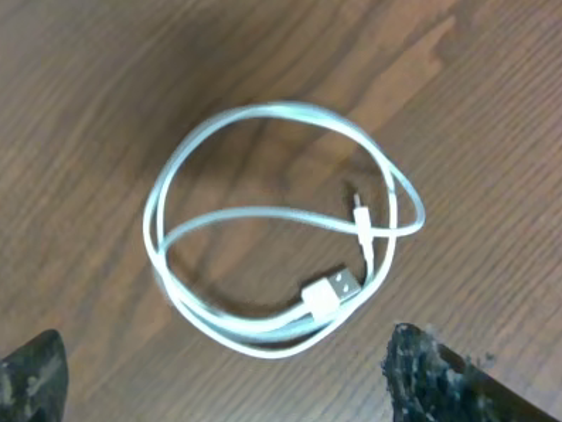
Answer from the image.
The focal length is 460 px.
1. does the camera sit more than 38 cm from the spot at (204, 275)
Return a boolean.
False
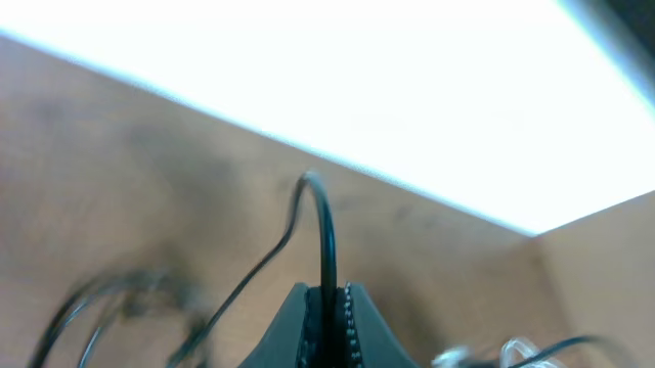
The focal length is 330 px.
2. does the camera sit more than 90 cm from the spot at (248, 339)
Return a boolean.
False
